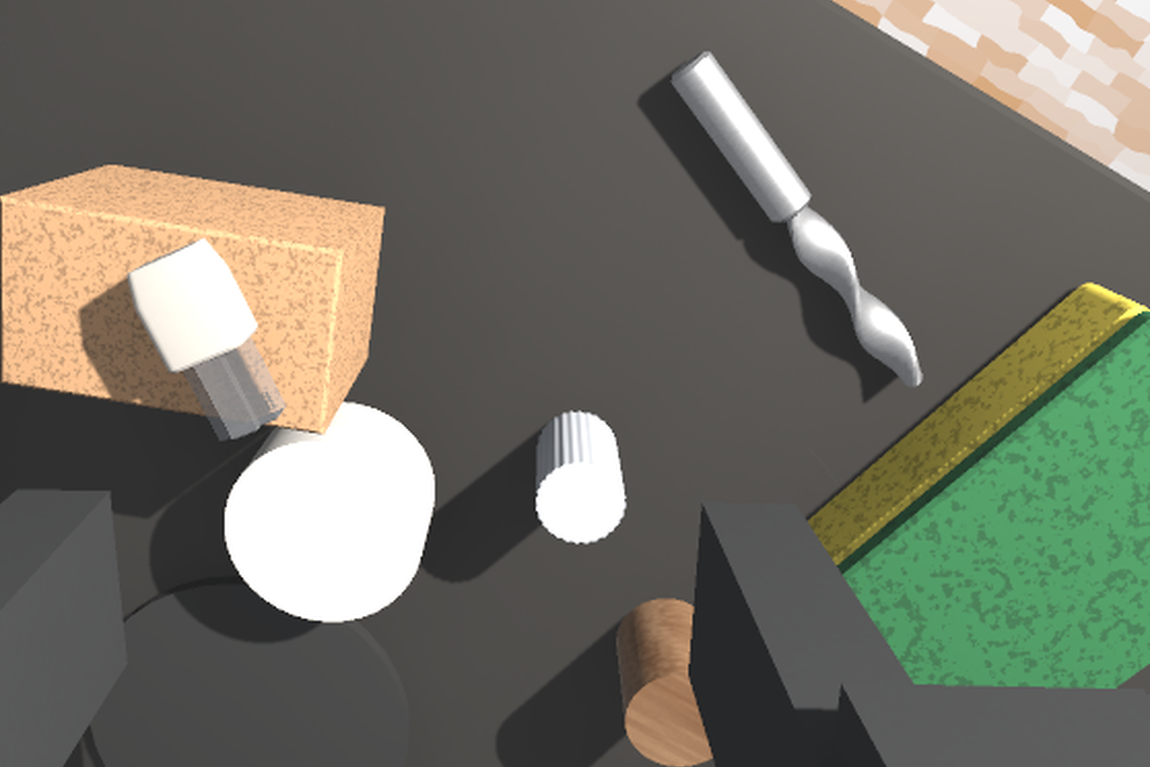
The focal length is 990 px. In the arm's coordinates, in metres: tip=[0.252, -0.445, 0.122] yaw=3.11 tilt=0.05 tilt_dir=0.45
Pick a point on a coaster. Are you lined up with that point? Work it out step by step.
Coaster: at (252, 720)
Where the gripper would land: (479, 305)
Gap right in the picture ≈ -0.058 m
Gap up in the picture ≈ -0.114 m
Picture right, in the arm's axes = (cos(yaw), sin(yaw)) = (cos(3.11), sin(3.11)) = (-1.000, 0.032)
Picture up, in the arm's axes = (-sin(yaw), cos(yaw)) = (-0.032, -1.000)
Move = gap right × picture right + gap up × picture up = -0.058 × (-1.000, 0.032) + (-0.114) × (-0.032, -1.000) = (0.062, 0.112) m
New position = tip + move = (0.252, -0.445) + (0.062, 0.112) = (0.314, -0.333) m
Distance to move = √(0.062² + 0.112²) = 0.128 m
Lined up (within 0.02 m)? 0.128 ≥ 0.02, so no
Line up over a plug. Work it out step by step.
Plug: at (207, 337)
Where the gripper would land: (479, 305)
Gap right in the picture ≈ -0.042 m
Gap up in the picture ≈ 0.010 m (as if seen from straight overhead; perspective puts the point's pixel below the landing spot)
Picture right, in the arm's axes = (cos(yaw), sin(yaw)) = (cos(3.11), sin(3.11)) = (-1.000, 0.032)
Picture up, in the arm's axes = (-sin(yaw), cos(yaw)) = (-0.032, -1.000)
Move = gap right × picture right + gap up × picture up = -0.042 × (-1.000, 0.032) + 0.010 × (-0.032, -1.000) = (0.042, -0.011) m
New position = tip + move = (0.252, -0.445) + (0.042, -0.011) = (0.294, -0.456) m
Distance to move = √(0.042² + (-0.011)²) = 0.043 m
Lined up already (within 0.02 m)? 0.043 ≥ 0.02, so no
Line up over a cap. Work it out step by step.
Cap: at (578, 479)
Where the gripper would land: (479, 305)
Gap right in the picture ≈ 0.023 m
Gap up in the picture ≈ -0.028 m
Picture right, in the arm's axes = (cos(yaw), sin(yaw)) = (cos(3.11), sin(3.11)) = (-1.000, 0.032)
Picture up, in the arm's axes = (-sin(yaw), cos(yaw)) = (-0.032, -1.000)
Move = gap right × picture right + gap up × picture up = 0.023 × (-1.000, 0.032) + (-0.028) × (-0.032, -1.000) = (-0.022, 0.029) m
New position = tip + move = (0.252, -0.445) + (-0.022, 0.029) = (0.230, -0.416) m
Distance to move = √((-0.022)² + 0.029²) = 0.036 m
Lined up already (within 0.02 m)? 0.036 ≥ 0.02, so no
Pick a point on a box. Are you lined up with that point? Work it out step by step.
Box: at (147, 217)
Where the gripper would land: (479, 305)
Gap right in the picture ≈ -0.057 m
Gap up in the picture ≈ 0.027 m
Picture right, in the arm's axes = (cos(yaw), sin(yaw)) = (cos(3.11), sin(3.11)) = (-1.000, 0.032)
Picture up, in the arm's axes = (-sin(yaw), cos(yaw)) = (-0.032, -1.000)
Move = gap right × picture right + gap up × picture up = -0.057 × (-1.000, 0.032) + 0.027 × (-0.032, -1.000) = (0.056, -0.029) m
New position = tip + move = (0.252, -0.445) + (0.056, -0.029) = (0.308, -0.474) m
Distance to move = √(0.056² + (-0.029)²) = 0.063 m
Lined up (within 0.02 m)? 0.063 ≥ 0.02, so no
